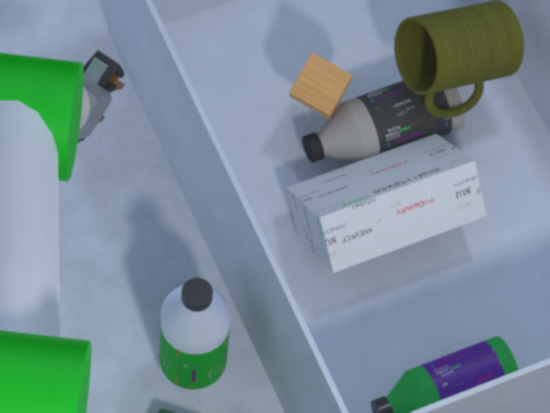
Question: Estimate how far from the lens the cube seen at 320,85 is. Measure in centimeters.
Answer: 238 centimeters

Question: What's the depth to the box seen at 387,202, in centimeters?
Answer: 232 centimeters

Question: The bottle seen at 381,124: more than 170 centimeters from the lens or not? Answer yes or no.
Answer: yes

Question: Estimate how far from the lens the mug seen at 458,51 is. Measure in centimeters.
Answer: 235 centimeters

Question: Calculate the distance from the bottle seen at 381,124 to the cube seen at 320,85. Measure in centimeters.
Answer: 8 centimeters

